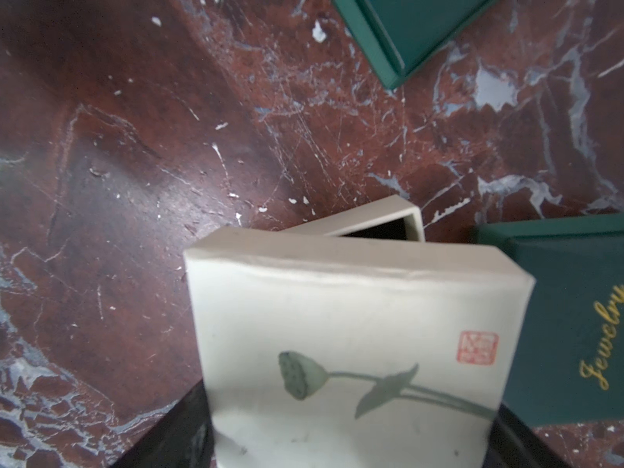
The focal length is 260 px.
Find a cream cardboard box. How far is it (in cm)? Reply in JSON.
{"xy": [357, 338], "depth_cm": 7.0}
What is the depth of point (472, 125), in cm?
11.9
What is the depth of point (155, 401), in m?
0.15
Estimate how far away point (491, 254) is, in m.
0.07
